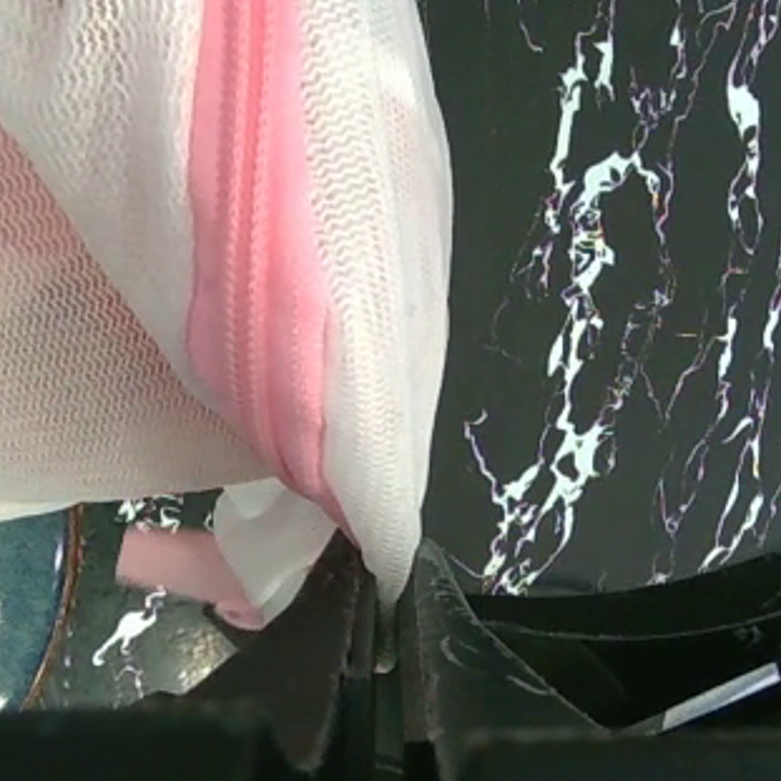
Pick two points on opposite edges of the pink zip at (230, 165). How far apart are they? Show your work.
Actual size: about 1.4 cm
Edge pixels: (188, 167), (306, 163)
Size in the image = sqrt((306 - 188)^2 + (167 - 163)^2) = 118 px
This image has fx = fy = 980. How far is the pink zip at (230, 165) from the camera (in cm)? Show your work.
Distance from the camera = focal length * actual size / size in the image = 980 * 1.4 / 118 = 11.6 cm
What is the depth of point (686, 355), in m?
0.428
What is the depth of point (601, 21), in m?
0.325
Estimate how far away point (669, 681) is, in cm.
19.3
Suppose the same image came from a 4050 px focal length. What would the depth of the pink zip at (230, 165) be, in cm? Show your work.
Distance from the camera = focal length * actual size / size in the image = 4050 * 1.4 / 118 = 48.1 cm
